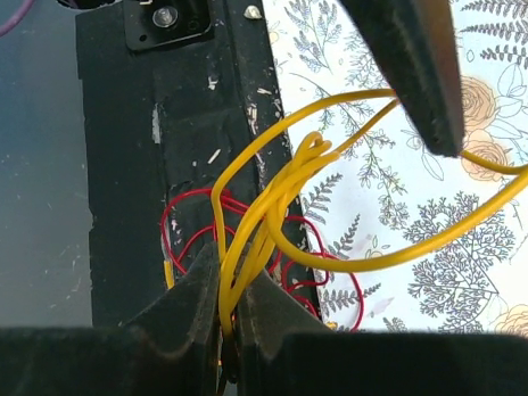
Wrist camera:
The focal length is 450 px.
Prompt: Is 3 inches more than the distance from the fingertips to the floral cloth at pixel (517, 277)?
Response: no

